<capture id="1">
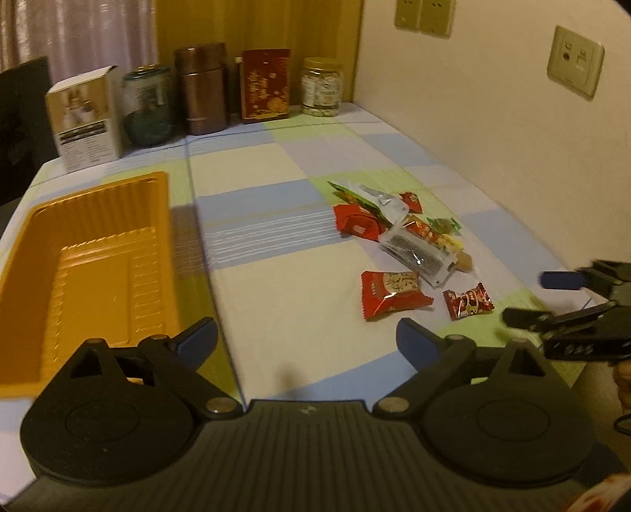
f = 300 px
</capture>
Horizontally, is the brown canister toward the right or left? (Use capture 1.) left
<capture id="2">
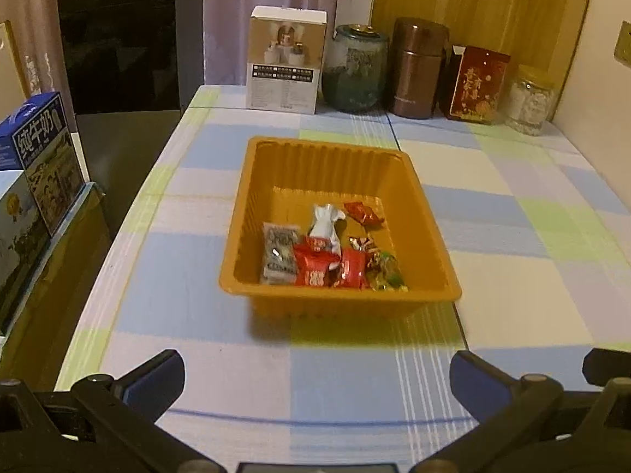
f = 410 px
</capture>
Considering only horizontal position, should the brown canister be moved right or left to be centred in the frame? left
